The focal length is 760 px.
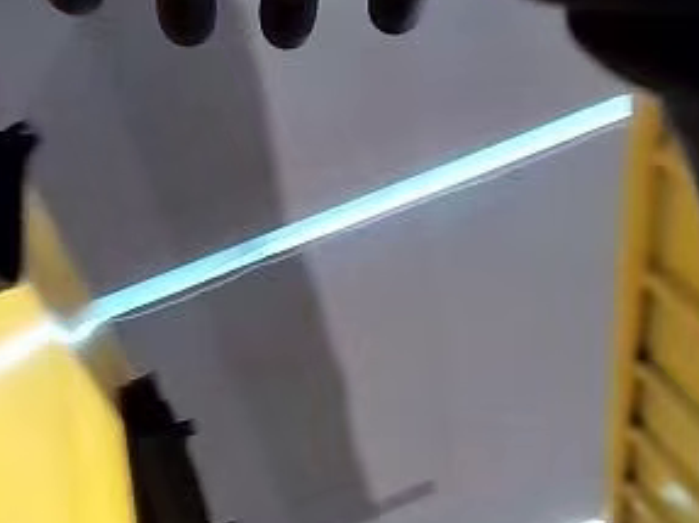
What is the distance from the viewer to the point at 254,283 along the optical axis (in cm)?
106.8

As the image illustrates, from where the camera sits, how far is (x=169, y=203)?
950mm

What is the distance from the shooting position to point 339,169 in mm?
1024

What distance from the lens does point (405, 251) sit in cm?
113.8

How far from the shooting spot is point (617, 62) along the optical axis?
3.10 inches

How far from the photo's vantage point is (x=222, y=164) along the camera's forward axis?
3.113 ft

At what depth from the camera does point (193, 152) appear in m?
0.924

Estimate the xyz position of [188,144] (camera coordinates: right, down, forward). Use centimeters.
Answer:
(-19.8, -14.5, 91.6)

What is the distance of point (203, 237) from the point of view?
99.8cm

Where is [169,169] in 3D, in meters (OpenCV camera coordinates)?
(-0.225, -0.116, 0.924)

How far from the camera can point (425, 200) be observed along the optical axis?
110.2 centimetres
